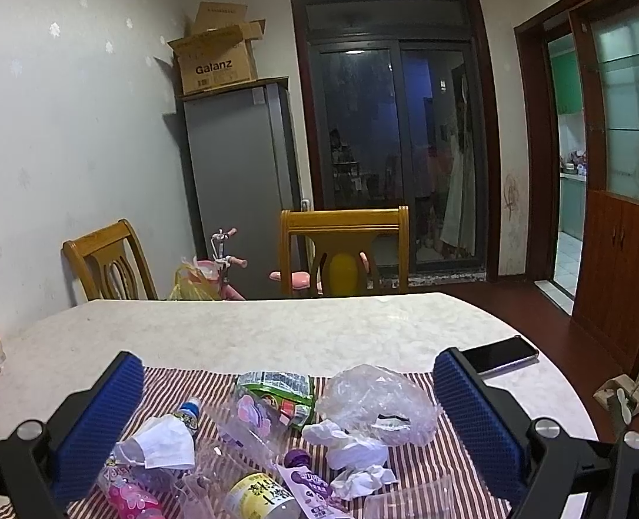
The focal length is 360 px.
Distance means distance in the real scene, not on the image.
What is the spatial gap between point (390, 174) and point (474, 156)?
0.744 metres

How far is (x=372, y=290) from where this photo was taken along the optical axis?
1.100 metres

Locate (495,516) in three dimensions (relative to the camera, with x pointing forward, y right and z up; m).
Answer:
(0.285, 0.199, -0.281)

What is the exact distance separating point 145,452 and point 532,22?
302.9cm

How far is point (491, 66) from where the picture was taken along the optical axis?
7.444 ft

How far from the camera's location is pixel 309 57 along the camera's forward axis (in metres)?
2.425

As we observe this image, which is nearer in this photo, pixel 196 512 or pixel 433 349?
pixel 196 512

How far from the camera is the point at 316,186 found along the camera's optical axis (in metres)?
2.676

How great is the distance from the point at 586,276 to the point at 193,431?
2.312 metres

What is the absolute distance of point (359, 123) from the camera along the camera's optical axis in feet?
8.678

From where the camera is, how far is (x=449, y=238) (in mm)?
3041

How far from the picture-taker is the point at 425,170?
2842 millimetres

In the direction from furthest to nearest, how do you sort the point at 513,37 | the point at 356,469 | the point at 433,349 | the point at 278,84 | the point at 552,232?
the point at 552,232 → the point at 513,37 → the point at 278,84 → the point at 433,349 → the point at 356,469

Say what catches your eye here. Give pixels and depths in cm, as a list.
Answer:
- yellow-labelled bottle (265,506): 28.2 cm

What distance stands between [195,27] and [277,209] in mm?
1291

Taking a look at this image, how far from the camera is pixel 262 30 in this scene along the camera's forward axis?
1865mm

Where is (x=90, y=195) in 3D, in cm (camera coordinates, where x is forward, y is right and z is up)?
(117.3, -87.7, 24.4)
